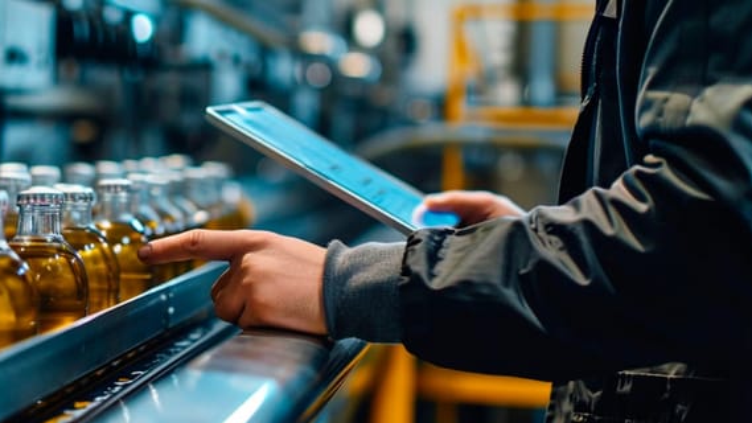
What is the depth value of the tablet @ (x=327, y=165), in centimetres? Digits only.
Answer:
164.2
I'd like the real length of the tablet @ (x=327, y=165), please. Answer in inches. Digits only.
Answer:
9.3
